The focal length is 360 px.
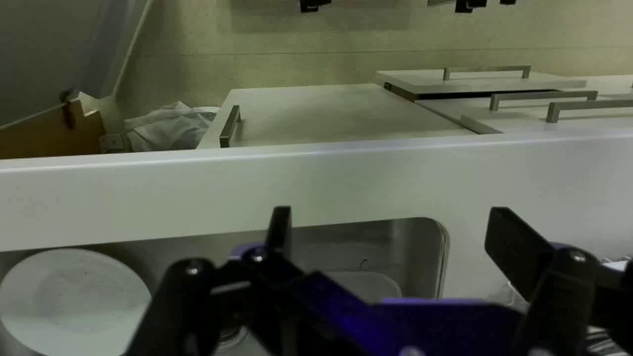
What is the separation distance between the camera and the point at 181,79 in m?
1.24

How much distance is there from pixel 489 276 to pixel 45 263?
2.318 feet

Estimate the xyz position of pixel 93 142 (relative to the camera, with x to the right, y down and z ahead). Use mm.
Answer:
(-740, -119, 1183)

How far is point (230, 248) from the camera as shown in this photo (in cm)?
65.7

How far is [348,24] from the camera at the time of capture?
123.5 centimetres

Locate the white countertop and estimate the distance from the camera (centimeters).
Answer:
[148, 198], 43.2 centimeters

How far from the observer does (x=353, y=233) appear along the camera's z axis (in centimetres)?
66.4

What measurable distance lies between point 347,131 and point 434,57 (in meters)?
0.84

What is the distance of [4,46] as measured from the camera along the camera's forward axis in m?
0.76

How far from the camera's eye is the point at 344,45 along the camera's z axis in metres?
1.26

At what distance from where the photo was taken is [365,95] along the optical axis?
1010 mm

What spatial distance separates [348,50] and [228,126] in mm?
813

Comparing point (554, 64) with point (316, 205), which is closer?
point (316, 205)

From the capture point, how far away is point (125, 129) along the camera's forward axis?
125.8cm

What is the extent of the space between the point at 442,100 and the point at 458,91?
7.2 centimetres

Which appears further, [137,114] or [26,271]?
[137,114]

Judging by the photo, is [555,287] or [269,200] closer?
[555,287]

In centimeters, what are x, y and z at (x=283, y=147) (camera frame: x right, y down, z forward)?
(-4.7, -4.1, 46.2)
